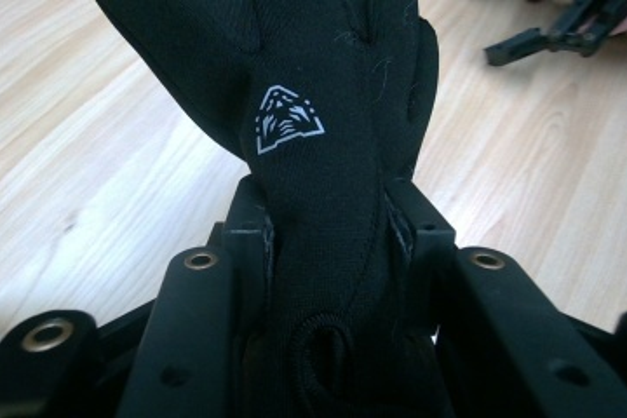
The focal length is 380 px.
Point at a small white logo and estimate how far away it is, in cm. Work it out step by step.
Pixel: (288, 121)
Edge pixels: (256, 123), (311, 105)
Apparent size = √((311 − 256)² + (123 − 105)²) = 58 px
Physical size ≈ 1.4 cm
Depth = focal length × physical size / apparent size = 380 × 1.4 / 58 = 9.2 cm
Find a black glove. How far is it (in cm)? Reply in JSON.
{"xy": [298, 77], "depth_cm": 9.3}
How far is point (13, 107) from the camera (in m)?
0.255
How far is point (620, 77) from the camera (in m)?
0.337
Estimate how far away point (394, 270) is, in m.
0.087
